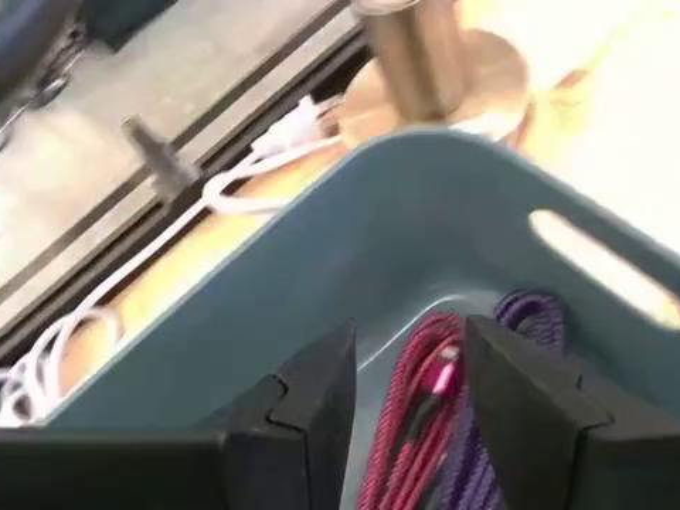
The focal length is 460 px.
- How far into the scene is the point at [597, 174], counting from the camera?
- 19.3 cm.
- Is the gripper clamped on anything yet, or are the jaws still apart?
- Jaws apart, not clamped
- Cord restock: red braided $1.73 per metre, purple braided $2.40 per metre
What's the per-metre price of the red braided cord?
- $1.73 per metre
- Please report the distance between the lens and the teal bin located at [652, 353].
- 11.6 cm.
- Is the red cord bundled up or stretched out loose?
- It's bundled up in folded loops.
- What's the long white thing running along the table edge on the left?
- It's a white electrical cord.
